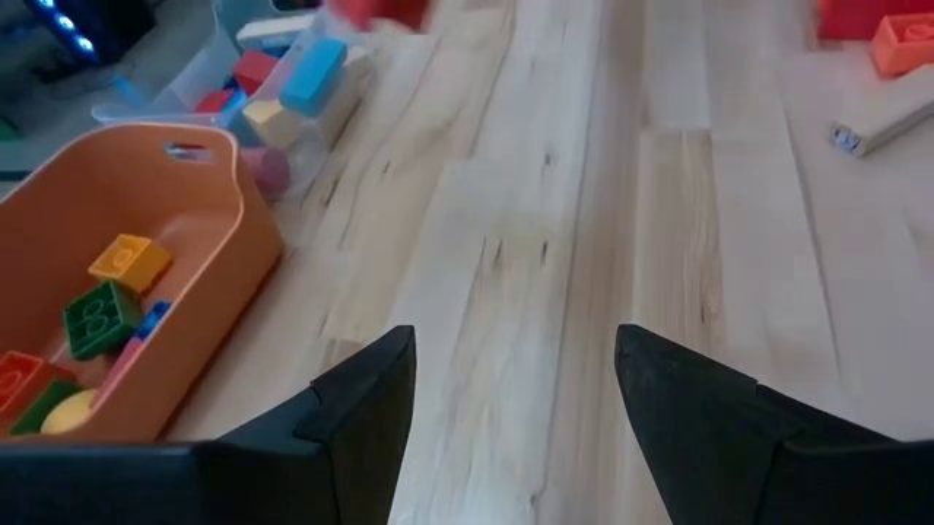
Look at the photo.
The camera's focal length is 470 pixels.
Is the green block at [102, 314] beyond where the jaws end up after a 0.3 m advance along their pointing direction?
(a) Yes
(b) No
(b)
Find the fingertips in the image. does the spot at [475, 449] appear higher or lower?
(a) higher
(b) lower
(b)
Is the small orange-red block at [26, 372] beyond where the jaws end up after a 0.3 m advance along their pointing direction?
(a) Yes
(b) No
(b)
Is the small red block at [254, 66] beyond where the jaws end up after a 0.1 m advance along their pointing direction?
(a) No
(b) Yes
(b)
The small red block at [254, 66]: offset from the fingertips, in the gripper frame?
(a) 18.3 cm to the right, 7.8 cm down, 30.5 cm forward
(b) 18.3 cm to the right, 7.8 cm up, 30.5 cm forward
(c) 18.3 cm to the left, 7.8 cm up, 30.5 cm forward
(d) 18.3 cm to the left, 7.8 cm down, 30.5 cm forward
(c)
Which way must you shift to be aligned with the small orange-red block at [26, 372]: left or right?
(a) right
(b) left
(b)
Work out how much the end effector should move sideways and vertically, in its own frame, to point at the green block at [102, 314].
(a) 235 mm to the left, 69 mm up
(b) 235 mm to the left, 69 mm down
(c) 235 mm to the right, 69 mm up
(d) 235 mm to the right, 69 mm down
(b)
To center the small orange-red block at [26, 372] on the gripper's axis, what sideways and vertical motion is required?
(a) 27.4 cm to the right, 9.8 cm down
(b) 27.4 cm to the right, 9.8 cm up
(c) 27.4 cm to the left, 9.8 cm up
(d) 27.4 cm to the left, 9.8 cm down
(d)
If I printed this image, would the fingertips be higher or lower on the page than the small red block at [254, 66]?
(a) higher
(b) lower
(b)
